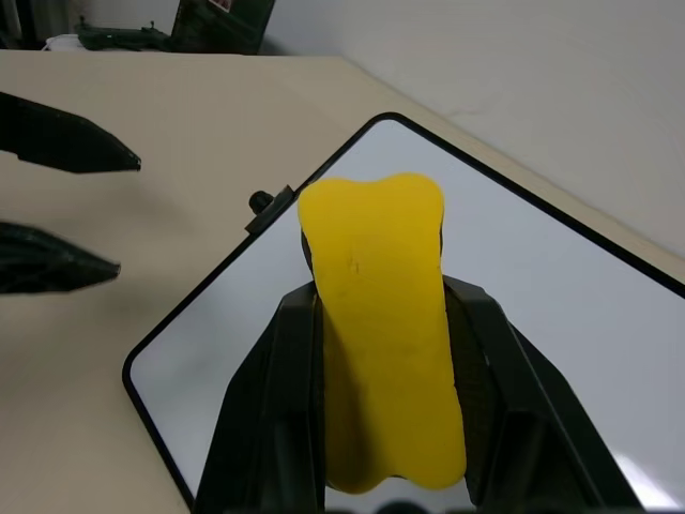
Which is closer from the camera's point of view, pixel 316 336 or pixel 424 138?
pixel 316 336

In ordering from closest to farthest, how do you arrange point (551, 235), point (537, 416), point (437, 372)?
point (537, 416) < point (437, 372) < point (551, 235)

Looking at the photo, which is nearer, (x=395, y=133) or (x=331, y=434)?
(x=331, y=434)

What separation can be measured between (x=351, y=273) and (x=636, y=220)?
54.1cm

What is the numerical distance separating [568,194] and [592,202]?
0.031m

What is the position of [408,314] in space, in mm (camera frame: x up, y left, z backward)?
(-12, -14, -85)

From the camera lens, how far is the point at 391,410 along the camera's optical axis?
8.1 cm

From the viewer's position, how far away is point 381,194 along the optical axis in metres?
0.097

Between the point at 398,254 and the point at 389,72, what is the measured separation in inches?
28.20

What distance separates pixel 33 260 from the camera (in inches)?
4.89

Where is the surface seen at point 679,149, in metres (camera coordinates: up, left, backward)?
(0.114, -0.361, -0.441)

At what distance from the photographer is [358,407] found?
0.082 m

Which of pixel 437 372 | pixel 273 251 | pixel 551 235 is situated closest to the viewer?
pixel 437 372

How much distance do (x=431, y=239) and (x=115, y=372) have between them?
20.0 centimetres

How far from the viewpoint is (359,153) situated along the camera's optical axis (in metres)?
0.224

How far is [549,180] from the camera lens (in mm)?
564

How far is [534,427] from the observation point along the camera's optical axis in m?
0.062

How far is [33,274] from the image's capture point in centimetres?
12.7

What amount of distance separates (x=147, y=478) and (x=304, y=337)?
0.162m

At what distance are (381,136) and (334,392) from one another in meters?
0.169

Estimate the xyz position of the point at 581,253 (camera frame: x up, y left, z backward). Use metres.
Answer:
(0.001, -0.100, -0.172)

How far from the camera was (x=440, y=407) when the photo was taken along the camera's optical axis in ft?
0.262

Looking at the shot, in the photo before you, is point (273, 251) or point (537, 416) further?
point (273, 251)
